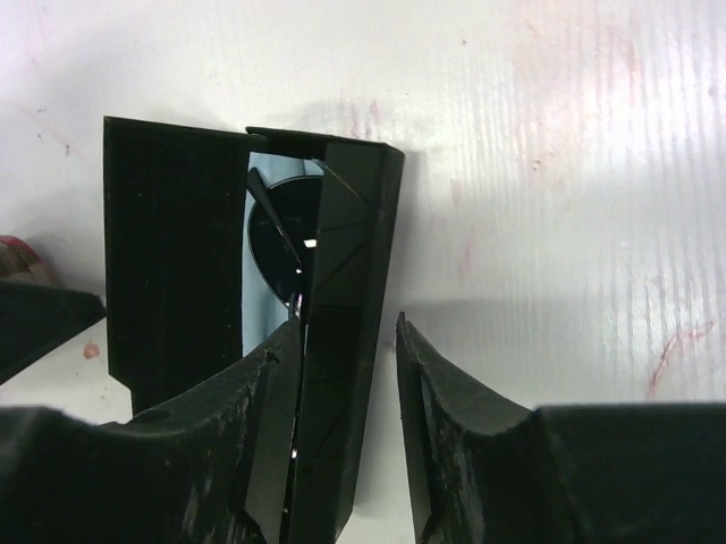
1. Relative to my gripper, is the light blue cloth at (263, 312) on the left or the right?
left
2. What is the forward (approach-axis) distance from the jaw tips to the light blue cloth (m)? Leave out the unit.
0.025
